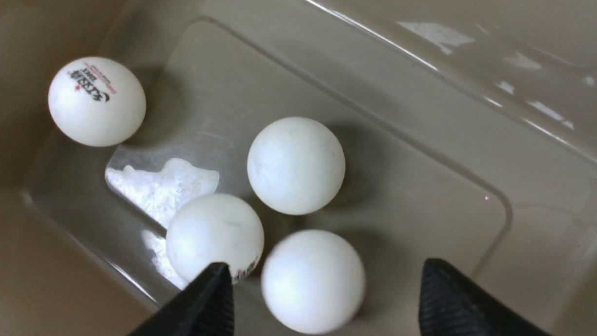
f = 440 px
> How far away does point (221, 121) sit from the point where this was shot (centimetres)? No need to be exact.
It's roughly 21 cm from the lens.
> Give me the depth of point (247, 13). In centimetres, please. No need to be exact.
I'd estimate 21 cm.
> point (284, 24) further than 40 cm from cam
No
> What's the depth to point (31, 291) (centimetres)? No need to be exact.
Estimated at 18 cm.
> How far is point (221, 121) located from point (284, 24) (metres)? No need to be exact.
Looks like 0.05 m.
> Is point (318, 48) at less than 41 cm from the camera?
Yes
